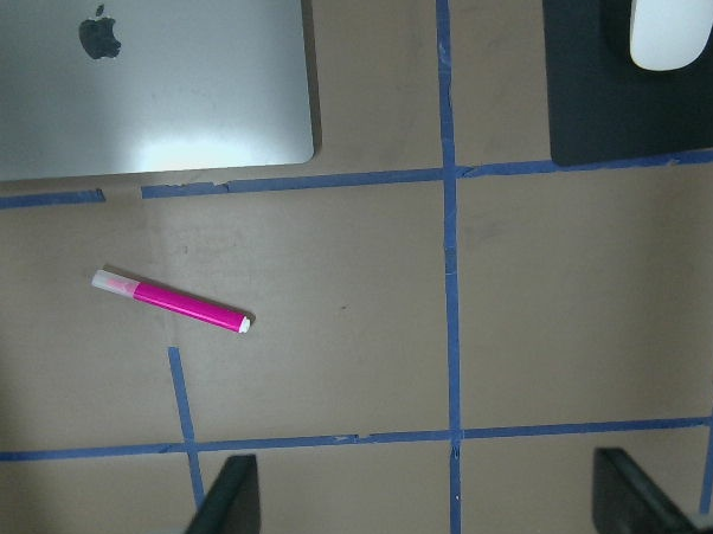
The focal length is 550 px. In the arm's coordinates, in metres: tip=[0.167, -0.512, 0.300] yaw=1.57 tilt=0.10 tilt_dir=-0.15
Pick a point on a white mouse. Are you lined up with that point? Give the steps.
White mouse: pixel (672, 11)
Going straight down, the gripper lands at: (401, 257)
Error right in the image ≈ 0.195 m
Error up in the image ≈ 0.181 m
Image right, in the arm's axes = (cos(yaw), sin(yaw)) = (cos(1.57), sin(1.57)) = (0.001, 1.000)
Image up, in the arm's axes = (-sin(yaw), cos(yaw)) = (-1.000, 0.001)
Move = error right × image right + error up × image up = 0.195 × (0.001, 1.000) + 0.181 × (-1.000, 0.001) = (-0.181, 0.195) m
Goal = tip + move = (0.167, -0.512) + (-0.181, 0.195) = (-0.014, -0.317) m
Distance to move = √((-0.181)² + 0.195²) = 0.266 m
Lined up (within 0.02 m)? 0.266 ≥ 0.02, so no
